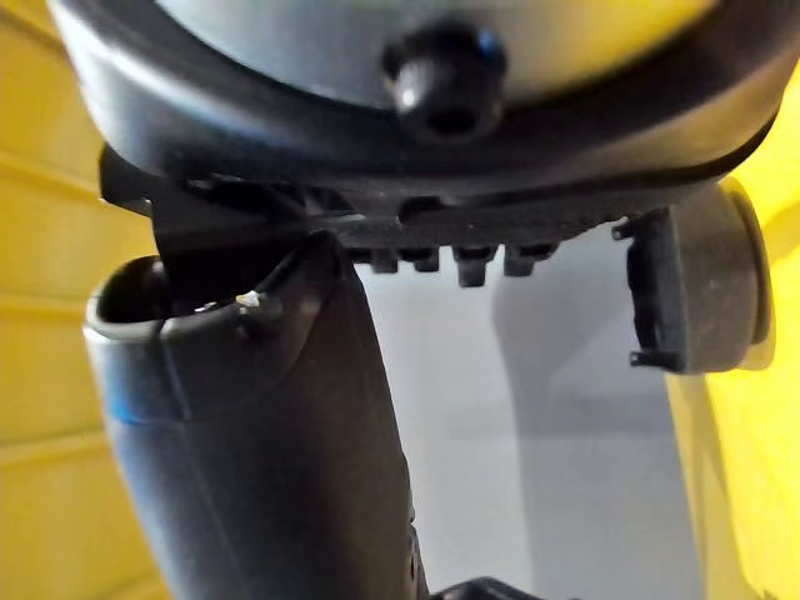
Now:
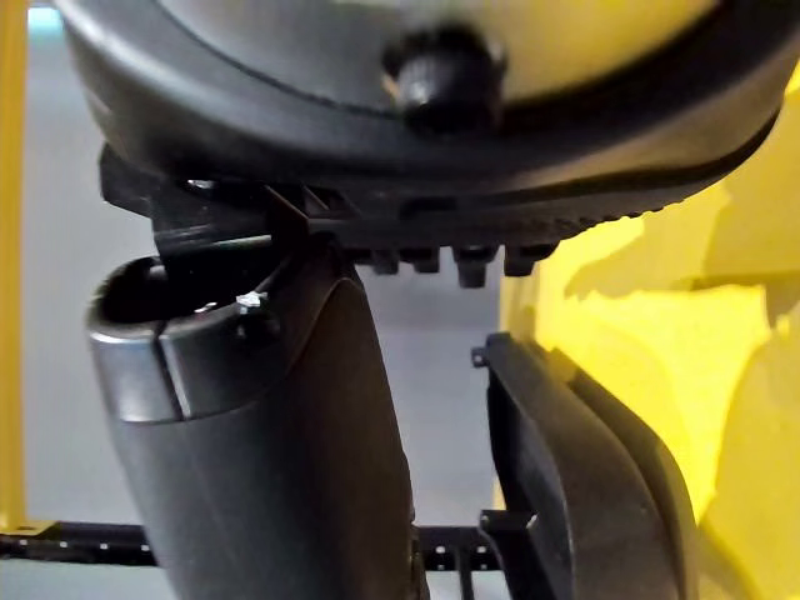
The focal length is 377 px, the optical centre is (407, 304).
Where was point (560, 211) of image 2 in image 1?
on the gripper
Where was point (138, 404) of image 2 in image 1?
moved
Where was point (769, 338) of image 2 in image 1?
out of view
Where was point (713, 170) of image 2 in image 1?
on the gripper
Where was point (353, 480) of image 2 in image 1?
on the gripper
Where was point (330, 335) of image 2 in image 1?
on the gripper
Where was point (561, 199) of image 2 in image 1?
on the gripper
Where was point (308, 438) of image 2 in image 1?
on the gripper
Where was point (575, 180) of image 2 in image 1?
on the gripper
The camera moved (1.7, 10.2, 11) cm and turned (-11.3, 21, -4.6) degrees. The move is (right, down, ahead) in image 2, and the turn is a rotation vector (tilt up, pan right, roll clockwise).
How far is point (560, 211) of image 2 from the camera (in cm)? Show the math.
In image 1: it moves with the camera, so can't triangulate
Depth ≈ 7.2 cm
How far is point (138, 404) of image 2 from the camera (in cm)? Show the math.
In image 1: it moved, so can't triangulate
Depth ≈ 5.4 cm
